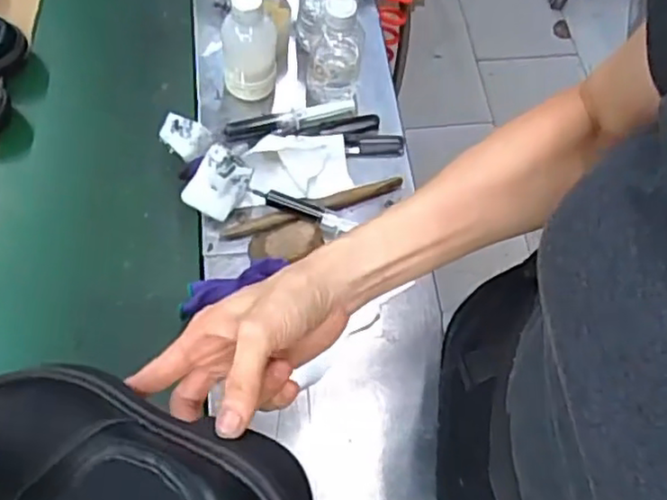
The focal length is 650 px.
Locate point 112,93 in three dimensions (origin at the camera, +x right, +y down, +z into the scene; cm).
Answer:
(-28.6, -20.3, 81.3)

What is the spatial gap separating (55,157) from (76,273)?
16.0cm

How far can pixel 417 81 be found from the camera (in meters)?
1.763

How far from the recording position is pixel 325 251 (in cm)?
39.3

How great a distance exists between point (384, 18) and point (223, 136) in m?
0.352

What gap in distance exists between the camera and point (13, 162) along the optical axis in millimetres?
742

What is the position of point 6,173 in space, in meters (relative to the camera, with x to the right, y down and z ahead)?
(-0.378, -0.090, 0.730)

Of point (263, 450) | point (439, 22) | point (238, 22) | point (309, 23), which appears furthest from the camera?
point (439, 22)

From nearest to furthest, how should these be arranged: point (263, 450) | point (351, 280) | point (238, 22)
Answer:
point (263, 450) → point (351, 280) → point (238, 22)

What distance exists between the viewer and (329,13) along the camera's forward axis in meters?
0.629

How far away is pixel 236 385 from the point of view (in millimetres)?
352

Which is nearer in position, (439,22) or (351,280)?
(351,280)

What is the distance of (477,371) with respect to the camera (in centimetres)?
43.6

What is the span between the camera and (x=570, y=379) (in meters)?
0.263

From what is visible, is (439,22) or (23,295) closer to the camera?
(23,295)

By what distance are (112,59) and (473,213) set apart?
0.626 meters

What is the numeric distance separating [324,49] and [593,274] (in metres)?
0.534

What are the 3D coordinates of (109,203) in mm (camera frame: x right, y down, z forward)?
(-256, -54, 728)

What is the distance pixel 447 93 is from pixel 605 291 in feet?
5.200

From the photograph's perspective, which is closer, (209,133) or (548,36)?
(209,133)

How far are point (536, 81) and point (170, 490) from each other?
177.5 cm

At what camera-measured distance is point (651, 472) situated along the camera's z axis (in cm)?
22.9

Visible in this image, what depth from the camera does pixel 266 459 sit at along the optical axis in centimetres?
34.4
